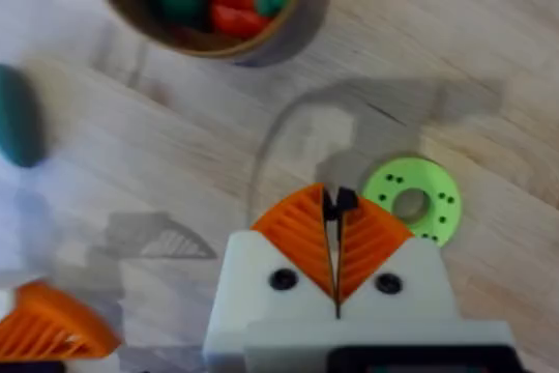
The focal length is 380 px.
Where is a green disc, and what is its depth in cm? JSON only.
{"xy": [410, 174], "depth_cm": 33.2}
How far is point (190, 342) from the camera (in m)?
0.38
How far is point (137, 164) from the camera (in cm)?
35.2
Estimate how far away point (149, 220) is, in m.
0.36
